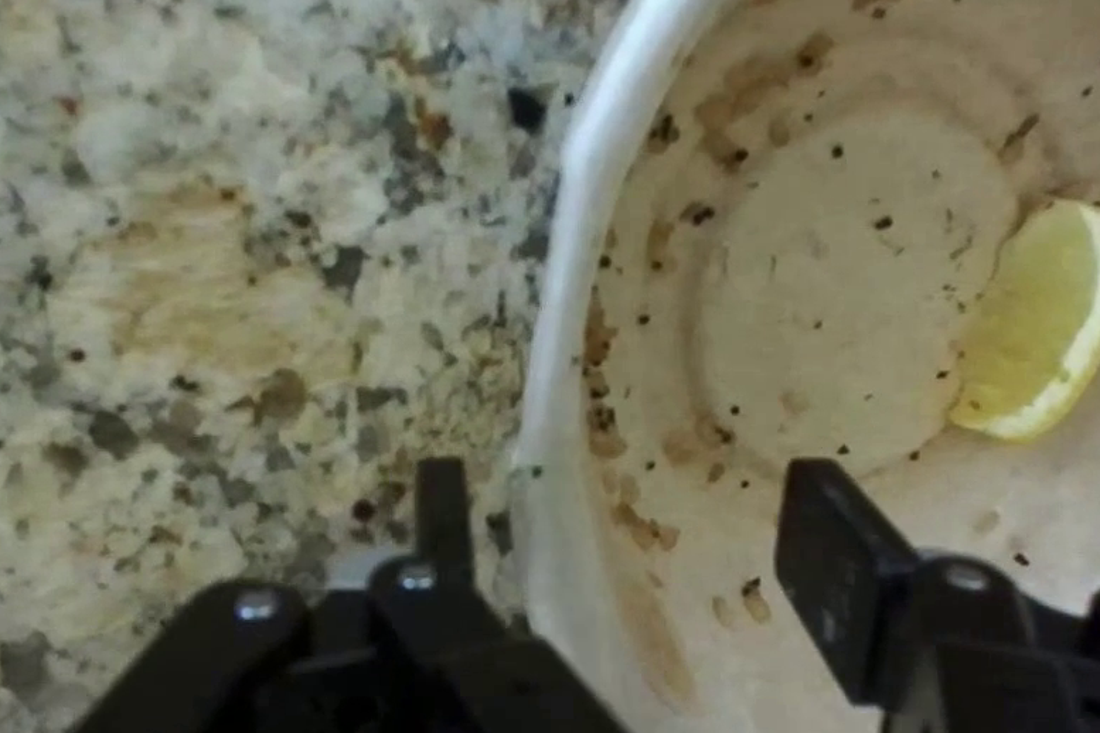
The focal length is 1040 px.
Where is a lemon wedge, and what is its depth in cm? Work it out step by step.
Pixel: (1046, 323)
Endpoints: (994, 439), (1094, 205)
Size in pixels = √((1094 − 994)² + (439 − 205)²) = 254 px
Physical size ≈ 5.3 cm
Depth = focal length × physical size ÷ size in pixels = 1040 × 5.3 ÷ 254 = 21.7 cm
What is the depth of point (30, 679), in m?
0.199
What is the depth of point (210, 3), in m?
0.171
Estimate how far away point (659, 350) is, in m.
0.217
